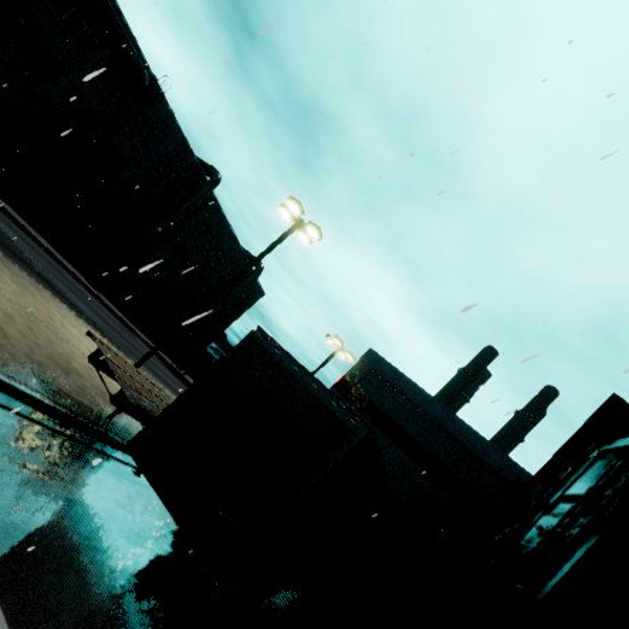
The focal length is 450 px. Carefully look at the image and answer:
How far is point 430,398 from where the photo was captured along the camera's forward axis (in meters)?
25.8

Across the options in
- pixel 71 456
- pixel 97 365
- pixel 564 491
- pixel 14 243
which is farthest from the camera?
pixel 14 243

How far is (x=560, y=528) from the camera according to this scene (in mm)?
3500

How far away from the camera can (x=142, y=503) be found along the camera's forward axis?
9.14 meters

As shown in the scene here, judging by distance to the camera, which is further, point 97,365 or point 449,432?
point 449,432

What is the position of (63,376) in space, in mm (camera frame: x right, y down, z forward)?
(-6179, 1586, 10579)

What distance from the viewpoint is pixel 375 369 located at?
90.1 ft

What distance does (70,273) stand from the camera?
115 ft

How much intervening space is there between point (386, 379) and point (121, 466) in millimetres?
19185

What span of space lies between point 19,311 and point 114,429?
14.6 feet

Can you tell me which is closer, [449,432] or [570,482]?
[570,482]

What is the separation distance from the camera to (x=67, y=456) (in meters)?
7.81

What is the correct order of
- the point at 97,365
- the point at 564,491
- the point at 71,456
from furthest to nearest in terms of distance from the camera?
the point at 97,365, the point at 71,456, the point at 564,491

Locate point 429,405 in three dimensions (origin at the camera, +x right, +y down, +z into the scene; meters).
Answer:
(6.38, 5.30, 25.61)

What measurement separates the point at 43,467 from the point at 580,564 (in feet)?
23.6

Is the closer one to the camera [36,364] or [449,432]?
[36,364]

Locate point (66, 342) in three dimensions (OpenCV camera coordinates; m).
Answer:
(-7.87, 0.97, 13.77)

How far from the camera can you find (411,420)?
83.9 feet

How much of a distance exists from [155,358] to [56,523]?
37334 mm

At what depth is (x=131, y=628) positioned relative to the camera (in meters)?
5.27

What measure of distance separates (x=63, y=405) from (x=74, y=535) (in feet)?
12.2

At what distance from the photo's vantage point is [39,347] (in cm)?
1085

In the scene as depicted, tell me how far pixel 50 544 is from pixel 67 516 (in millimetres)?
939
